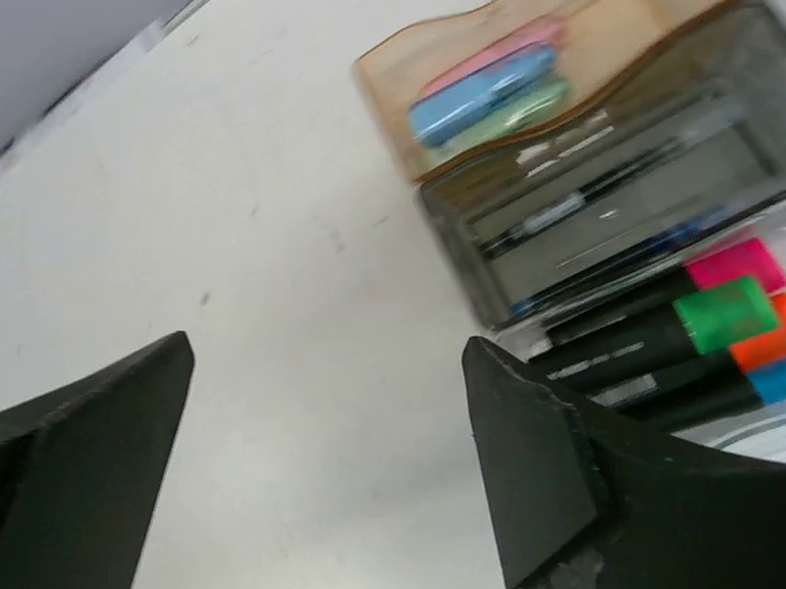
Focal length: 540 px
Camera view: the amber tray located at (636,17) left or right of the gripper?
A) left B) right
B
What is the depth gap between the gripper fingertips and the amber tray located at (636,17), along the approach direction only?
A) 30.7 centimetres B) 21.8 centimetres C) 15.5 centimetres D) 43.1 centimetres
B
